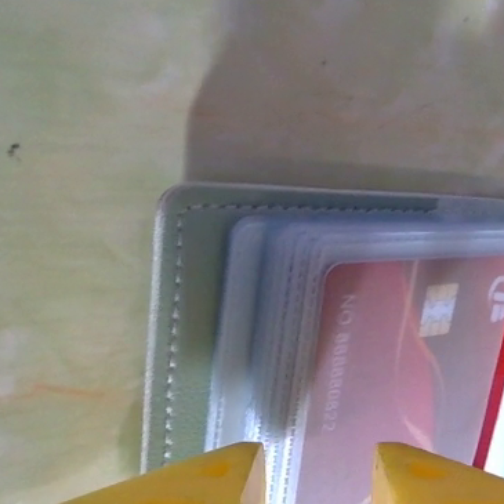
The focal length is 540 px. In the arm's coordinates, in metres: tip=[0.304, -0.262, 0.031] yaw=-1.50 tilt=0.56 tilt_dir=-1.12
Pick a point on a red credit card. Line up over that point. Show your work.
Red credit card: at (402, 377)
Where the gripper would land: (306, 422)
Offset right in the picture ≈ 0.021 m
Offset up in the picture ≈ 0.004 m
Picture right, in the arm's axes = (cos(yaw), sin(yaw)) = (cos(-1.50), sin(-1.50)) = (0.071, -0.997)
Picture up, in the arm's axes = (-sin(yaw), cos(yaw)) = (0.997, 0.071)
Move = offset right × picture right + offset up × picture up = 0.021 × (0.071, -0.997) + 0.004 × (0.997, 0.071) = (0.005, -0.021) m
Target = tip + move = (0.304, -0.262) + (0.005, -0.021) = (0.309, -0.283) m
Distance to move = √(0.005² + (-0.021)²) = 0.022 m
Lined up before moving (within 0.02 m)? 0.022 ≥ 0.02, so no
